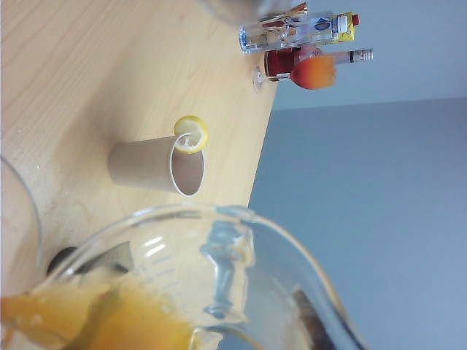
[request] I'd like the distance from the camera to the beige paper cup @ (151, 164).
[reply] Estimated at 35.7 centimetres.
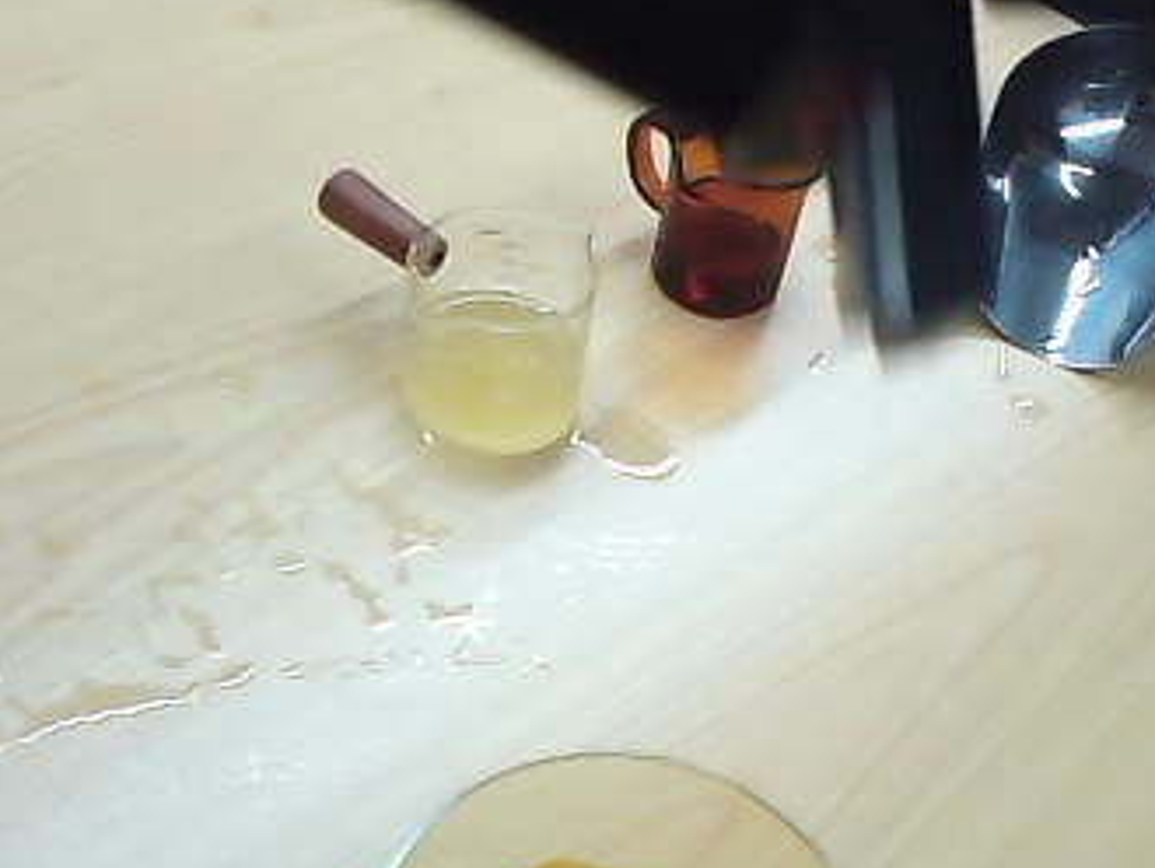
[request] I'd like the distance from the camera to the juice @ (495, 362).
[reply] Estimated at 51.0 centimetres.
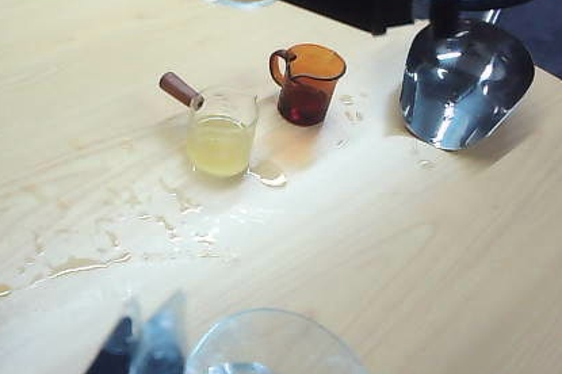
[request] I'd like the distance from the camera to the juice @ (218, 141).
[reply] Estimated at 53.5 centimetres.
